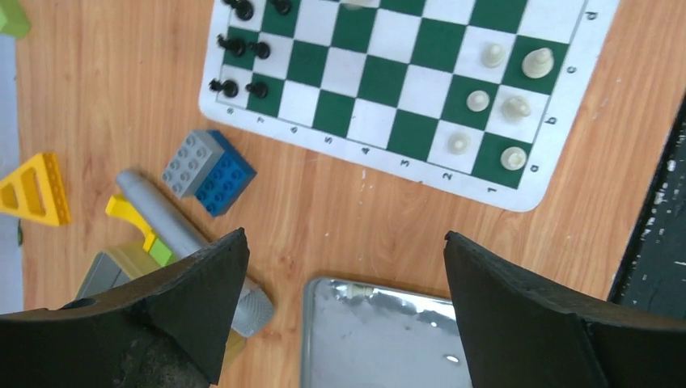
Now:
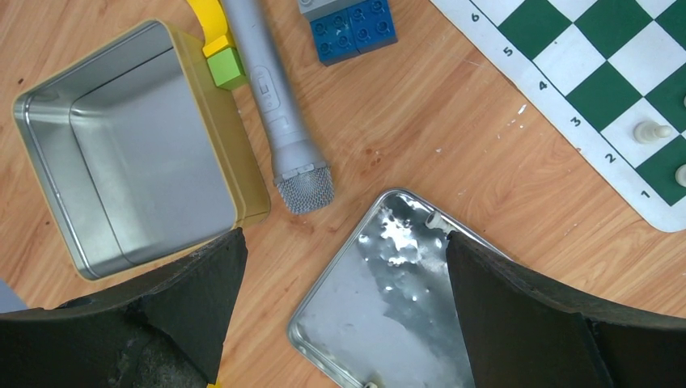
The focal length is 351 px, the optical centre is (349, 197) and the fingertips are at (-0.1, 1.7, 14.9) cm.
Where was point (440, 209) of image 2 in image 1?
[354, 278]
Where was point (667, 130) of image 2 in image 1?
[473, 133]
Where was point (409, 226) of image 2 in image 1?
[340, 302]
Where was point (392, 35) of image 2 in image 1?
[249, 173]
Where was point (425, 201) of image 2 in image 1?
[340, 277]
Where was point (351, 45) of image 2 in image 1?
[225, 196]
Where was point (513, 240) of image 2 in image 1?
[420, 275]
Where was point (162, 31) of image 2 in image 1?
[109, 260]
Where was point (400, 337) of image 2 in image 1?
out of view
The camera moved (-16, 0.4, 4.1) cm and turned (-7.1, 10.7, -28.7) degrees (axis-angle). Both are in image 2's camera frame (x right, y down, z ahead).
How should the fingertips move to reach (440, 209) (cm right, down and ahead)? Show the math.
Same point in image 1: (354, 278)
Lens distortion: small
With the camera's turn undone = (354, 278) rotated by (7.1, -10.7, 28.7) degrees = (262, 213)
Parallax in x = 262 − 440 = -178 px
Pixels from centre = 262 − 349 = -87 px
Depth = (focal length × move right − pixels from centre × move ahead) ÷ parallax = (351 × (-16) − (-87) × 4.1) ÷ (-178) = (-5616 − (-356.7)) ÷ (-178) = -5259.3 ÷ (-178) = 29.5 cm
Right of the camera = (x − centre x) × depth ÷ focal length = (440 − 349) × 29.5 ÷ 351 = 7.6 cm
Down from the camera = (y − centre y) × depth ÷ focal length = (209 − 197) × 29.5 ÷ 351 = 1.0 cm
Offset = (right, down, depth) − fingertips = (7.6, 1.0, 29.5) − (-0.1, 1.7, 14.9) = (7.7, -0.7, 14.6) cm
Between the fingers? no
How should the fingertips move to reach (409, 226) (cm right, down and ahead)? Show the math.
Same point in image 1: (340, 302)
Lens distortion: small
With the camera's turn undone = (340, 302) rotated by (7.1, -10.7, 28.7) degrees = (237, 227)
Parallax in x = 237 − 409 = -172 px
Pixels from centre = 237 − 349 = -112 px
Depth = (focal length × move right − pixels from centre × move ahead) ÷ parallax = (351 × (-16) − (-112) × 4.1) ÷ (-172) = (-5616 − (-459.2)) ÷ (-172) = -5156.8 ÷ (-172) = 30.0 cm
Right of the camera = (x − centre x) × depth ÷ focal length = (409 − 349) × 30.0 ÷ 351 = 5.1 cm
Down from the camera = (y − centre y) × depth ÷ focal length = (226 − 197) × 30.0 ÷ 351 = 2.5 cm
Offset = (right, down, depth) − fingertips = (5.1, 2.5, 30.0) − (-0.1, 1.7, 14.9) = (5.2, 0.8, 15.1) cm
Between the fingers? no
